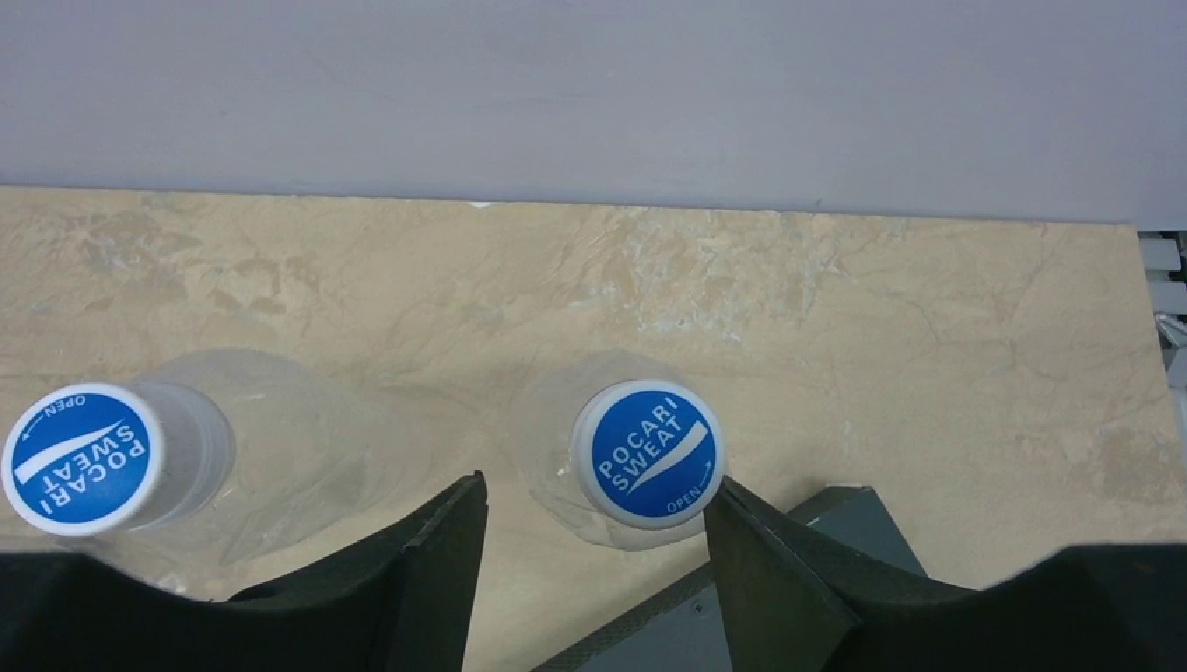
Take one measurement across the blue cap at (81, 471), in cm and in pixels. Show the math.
Actual size ≈ 2.8 cm
Opposite edges: (81, 384), (81, 535)
Apparent size = 535 − 384 = 151 px
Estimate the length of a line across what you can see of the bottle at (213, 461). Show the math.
Actual size ≈ 11.4 cm
Opposite edges: (186, 356), (241, 565)
Apparent size = √((241 − 186)² + (565 − 356)²) = 216 px
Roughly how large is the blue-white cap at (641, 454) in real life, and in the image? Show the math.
Actual size ≈ 2.7 cm
Opposite edges: (571, 454), (725, 454)
Apparent size = 725 − 571 = 154 px
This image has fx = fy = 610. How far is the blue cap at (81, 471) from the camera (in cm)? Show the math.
Depth = focal length × actual size ÷ apparent size = 610 × 2.8 ÷ 151 = 11.3 cm
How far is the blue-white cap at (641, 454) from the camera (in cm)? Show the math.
Depth = focal length × actual size ÷ apparent size = 610 × 2.7 ÷ 154 = 10.7 cm
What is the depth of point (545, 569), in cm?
31.2
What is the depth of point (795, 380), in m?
0.343
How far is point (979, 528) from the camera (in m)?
0.330
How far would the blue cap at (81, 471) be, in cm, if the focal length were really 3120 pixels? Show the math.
Depth = focal length × actual size ÷ apparent size = 3120 × 2.8 ÷ 151 = 57.9 cm
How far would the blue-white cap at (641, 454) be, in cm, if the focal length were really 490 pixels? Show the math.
Depth = focal length × actual size ÷ apparent size = 490 × 2.7 ÷ 154 = 8.6 cm
